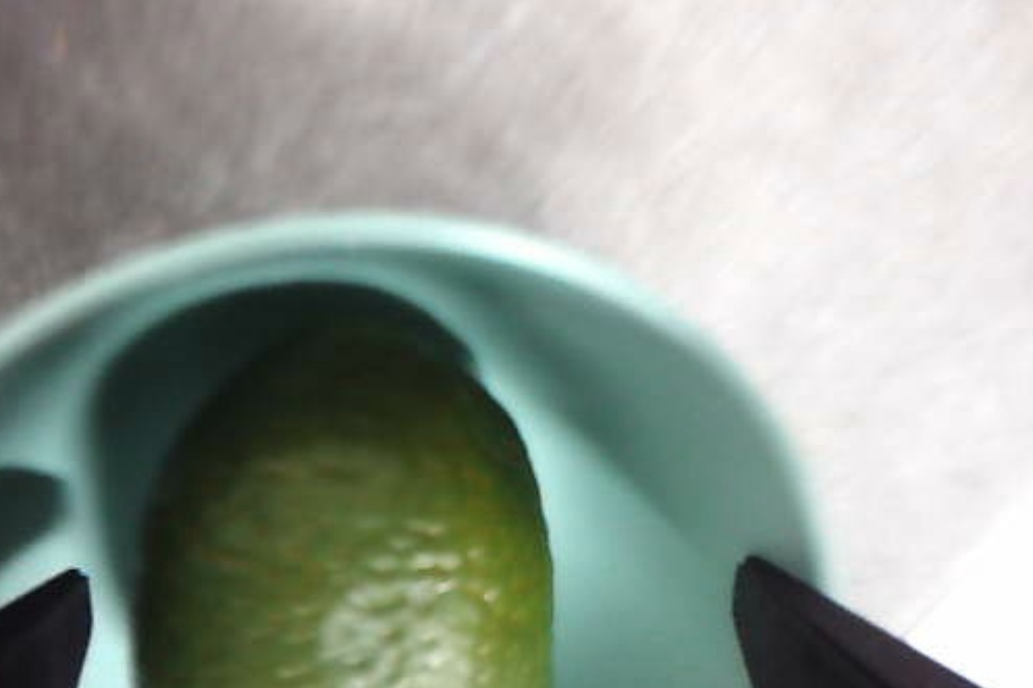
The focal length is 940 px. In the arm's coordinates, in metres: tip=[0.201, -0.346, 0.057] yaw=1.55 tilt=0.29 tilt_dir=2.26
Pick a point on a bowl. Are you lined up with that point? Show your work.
Bowl: at (7, 477)
Spot straight below the gripper: (424, 588)
Error right in the picture ≈ -0.053 m
Error up in the picture ≈ 0.013 m
Picture right, in the arm's axes = (cos(yaw), sin(yaw)) = (cos(1.55), sin(1.55)) = (0.021, 1.000)
Picture up, in the arm's axes = (-sin(yaw), cos(yaw)) = (-1.000, 0.021)
Move = error right × picture right + error up × picture up = -0.053 × (0.021, 1.000) + 0.013 × (-1.000, 0.021) = (-0.014, -0.053) m
Goal = tip + move = (0.201, -0.346) + (-0.014, -0.053) = (0.187, -0.399) m
Distance to move = √((-0.014)² + (-0.053)²) = 0.055 m
Lined up (within 0.02 m)? 0.055 ≥ 0.02, so no
